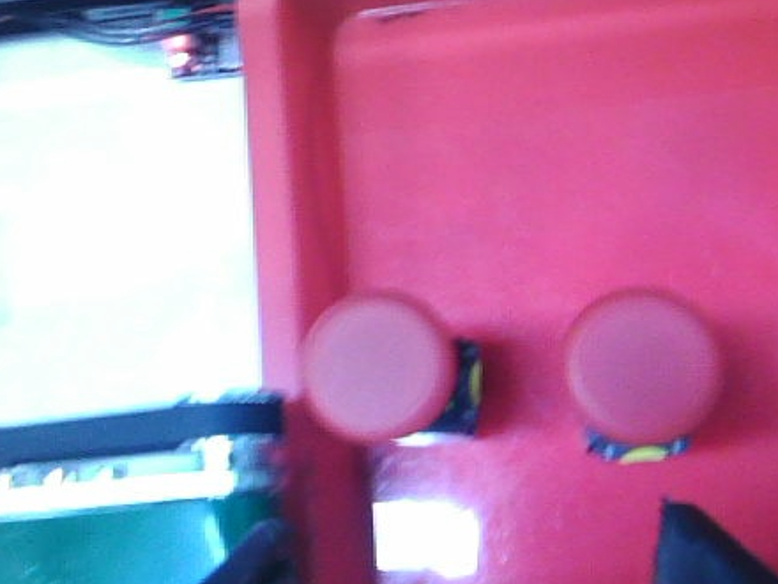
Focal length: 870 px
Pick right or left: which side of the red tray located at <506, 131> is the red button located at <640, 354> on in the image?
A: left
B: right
B
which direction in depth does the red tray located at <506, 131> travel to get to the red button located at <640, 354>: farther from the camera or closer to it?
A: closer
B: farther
A
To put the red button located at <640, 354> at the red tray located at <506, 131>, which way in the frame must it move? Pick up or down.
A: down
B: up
B
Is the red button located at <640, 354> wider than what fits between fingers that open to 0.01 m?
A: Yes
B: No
A
